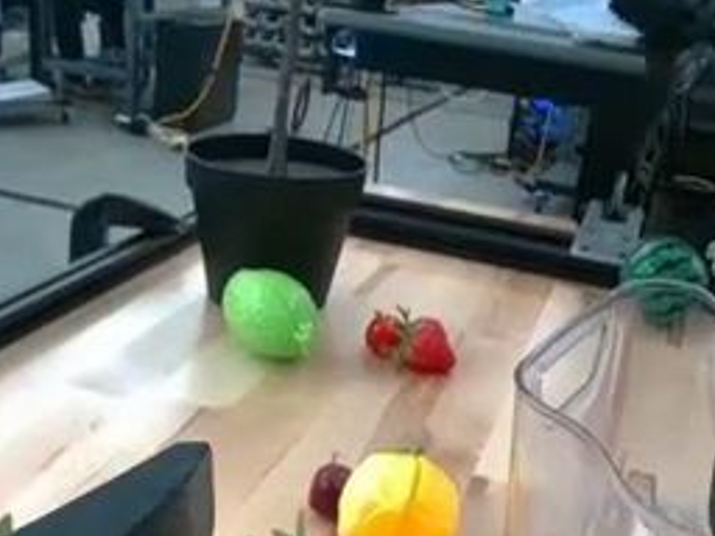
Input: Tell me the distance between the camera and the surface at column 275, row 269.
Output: 23.1 inches.
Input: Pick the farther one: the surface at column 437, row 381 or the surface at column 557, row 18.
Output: The surface at column 557, row 18.
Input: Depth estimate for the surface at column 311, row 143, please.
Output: 25.0 inches.
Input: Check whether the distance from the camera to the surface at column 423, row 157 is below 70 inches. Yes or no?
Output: No.
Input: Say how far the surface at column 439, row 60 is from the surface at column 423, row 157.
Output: 111.4 inches.
